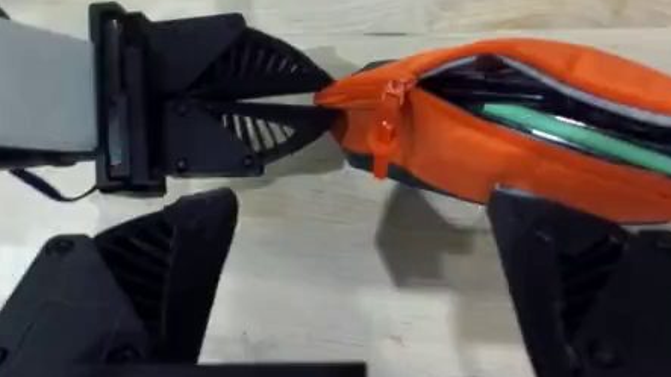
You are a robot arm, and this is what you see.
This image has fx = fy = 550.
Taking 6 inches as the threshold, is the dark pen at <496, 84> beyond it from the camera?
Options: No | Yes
Yes

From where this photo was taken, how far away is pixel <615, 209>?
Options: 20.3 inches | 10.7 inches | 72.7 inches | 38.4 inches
10.7 inches

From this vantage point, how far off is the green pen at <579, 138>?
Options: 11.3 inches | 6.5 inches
11.3 inches

